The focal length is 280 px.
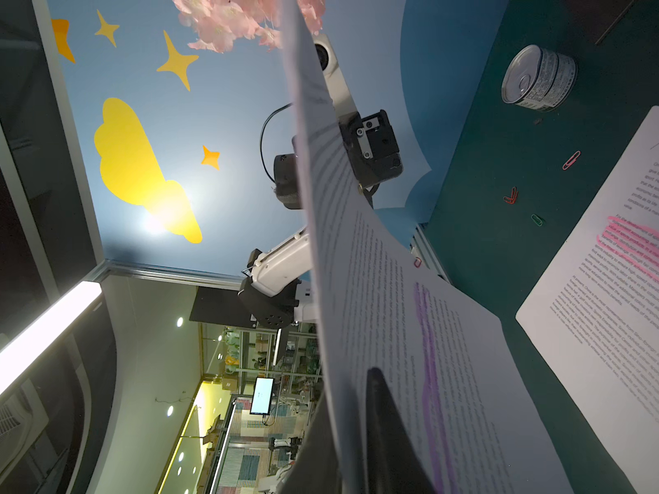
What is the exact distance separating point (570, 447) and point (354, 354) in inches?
16.44

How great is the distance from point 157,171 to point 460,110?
820 millimetres

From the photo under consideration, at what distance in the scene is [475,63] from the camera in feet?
2.007

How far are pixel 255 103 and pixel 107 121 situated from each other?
14.61 inches

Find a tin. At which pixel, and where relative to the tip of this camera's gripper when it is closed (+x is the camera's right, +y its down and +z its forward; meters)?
(537, 79), offset (0.287, -0.266, 0.261)

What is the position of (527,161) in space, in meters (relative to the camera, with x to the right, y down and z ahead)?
(0.334, -0.135, 0.436)

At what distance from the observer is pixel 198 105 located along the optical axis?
69.6 centimetres

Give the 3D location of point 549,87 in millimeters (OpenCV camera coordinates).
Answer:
(318, -214, 364)

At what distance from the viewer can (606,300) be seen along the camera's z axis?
0.296m

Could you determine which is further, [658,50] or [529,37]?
[529,37]

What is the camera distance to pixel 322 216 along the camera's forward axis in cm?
8.4

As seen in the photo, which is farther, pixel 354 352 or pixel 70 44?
pixel 70 44

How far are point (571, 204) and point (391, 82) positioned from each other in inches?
18.69

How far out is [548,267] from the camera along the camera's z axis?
0.374m

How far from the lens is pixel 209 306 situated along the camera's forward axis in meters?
1.084

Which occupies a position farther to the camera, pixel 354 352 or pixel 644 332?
pixel 644 332

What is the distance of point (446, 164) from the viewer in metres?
0.750

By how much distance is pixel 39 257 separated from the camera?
6.651ft
